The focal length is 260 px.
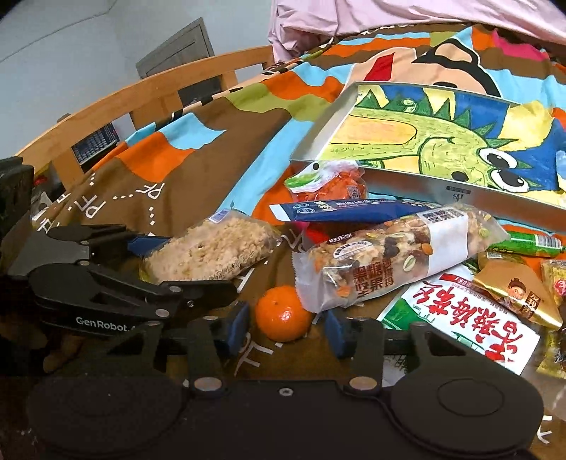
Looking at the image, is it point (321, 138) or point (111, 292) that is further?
point (321, 138)

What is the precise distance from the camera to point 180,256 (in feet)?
0.610

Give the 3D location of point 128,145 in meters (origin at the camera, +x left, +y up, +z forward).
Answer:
(0.260, 0.163, 0.360)

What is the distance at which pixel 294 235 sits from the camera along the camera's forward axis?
0.698 feet

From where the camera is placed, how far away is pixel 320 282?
0.135m

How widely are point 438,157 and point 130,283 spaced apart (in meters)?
0.324

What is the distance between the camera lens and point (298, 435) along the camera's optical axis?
41 millimetres

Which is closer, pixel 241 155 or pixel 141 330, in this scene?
pixel 141 330

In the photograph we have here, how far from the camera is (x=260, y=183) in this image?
28.1cm

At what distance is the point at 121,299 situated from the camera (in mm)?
108

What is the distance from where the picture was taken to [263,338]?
147mm

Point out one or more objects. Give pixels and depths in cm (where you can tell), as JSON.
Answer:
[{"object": "orange snack bag", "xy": [332, 187], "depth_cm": 22.8}, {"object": "gold wrapper", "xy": [517, 294]}, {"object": "small mandarin", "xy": [283, 312], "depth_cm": 13.9}, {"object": "thin green stick", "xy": [530, 242]}, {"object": "dark blue sachet", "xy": [339, 210], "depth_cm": 17.6}]

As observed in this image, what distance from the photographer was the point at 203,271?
174mm

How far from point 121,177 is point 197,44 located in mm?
1419

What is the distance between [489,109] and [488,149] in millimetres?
109

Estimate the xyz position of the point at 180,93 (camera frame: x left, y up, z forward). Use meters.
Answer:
(0.249, 0.356, 0.516)

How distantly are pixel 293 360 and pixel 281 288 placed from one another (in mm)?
41

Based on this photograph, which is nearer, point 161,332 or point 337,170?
point 161,332
